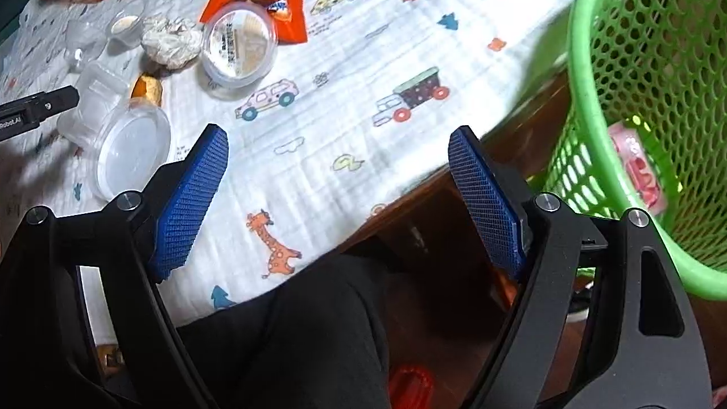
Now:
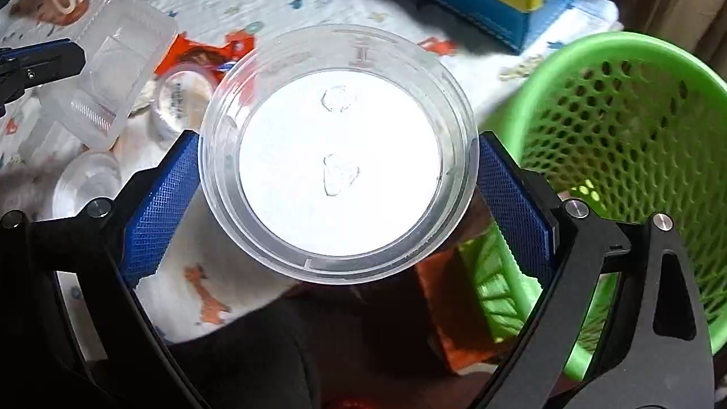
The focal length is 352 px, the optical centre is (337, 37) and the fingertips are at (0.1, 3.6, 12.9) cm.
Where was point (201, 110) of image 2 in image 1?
[254, 48]
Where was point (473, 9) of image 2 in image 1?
out of view
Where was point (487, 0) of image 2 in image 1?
out of view
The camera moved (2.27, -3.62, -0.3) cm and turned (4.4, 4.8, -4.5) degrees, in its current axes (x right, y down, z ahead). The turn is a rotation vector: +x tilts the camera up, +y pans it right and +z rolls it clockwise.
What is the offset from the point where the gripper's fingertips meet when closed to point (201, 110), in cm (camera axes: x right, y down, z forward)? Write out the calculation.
Same point in image 1: (254, 48)
Lens distortion: too large to triangulate
Depth by eye: about 26.7 cm
Right of the camera: about -11.2 cm
Down from the camera: about 5.9 cm
Offset = (right, down, depth) - fingertips = (-11.2, 5.9, 26.7) - (0.1, 3.6, 12.9) = (-11.3, 2.3, 13.8) cm
Between the fingers? no
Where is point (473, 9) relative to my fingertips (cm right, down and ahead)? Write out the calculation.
Same point in image 1: out of view, so can't triangulate
Depth by eye: about 31.5 cm
Right of the camera: about 12.8 cm
Down from the camera: about -2.6 cm
Offset = (right, down, depth) - fingertips = (12.8, -2.6, 31.5) - (0.1, 3.6, 12.9) = (12.7, -6.2, 18.6) cm
Between the fingers? no
